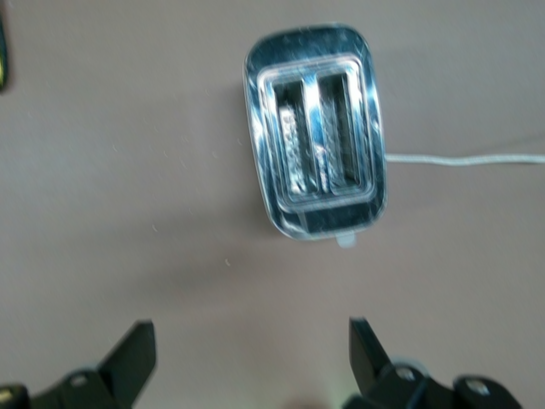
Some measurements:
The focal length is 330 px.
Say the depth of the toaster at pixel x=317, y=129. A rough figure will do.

39 centimeters

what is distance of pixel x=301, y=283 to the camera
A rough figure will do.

61 centimeters

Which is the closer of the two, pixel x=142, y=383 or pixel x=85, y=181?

pixel x=142, y=383

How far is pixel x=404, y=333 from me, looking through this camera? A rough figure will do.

63 centimeters

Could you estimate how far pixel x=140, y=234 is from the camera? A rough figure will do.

60 centimeters

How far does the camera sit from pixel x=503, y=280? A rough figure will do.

61 centimeters

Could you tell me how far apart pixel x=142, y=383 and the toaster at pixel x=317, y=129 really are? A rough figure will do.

32 centimeters

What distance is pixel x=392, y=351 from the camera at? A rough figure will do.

63 centimeters

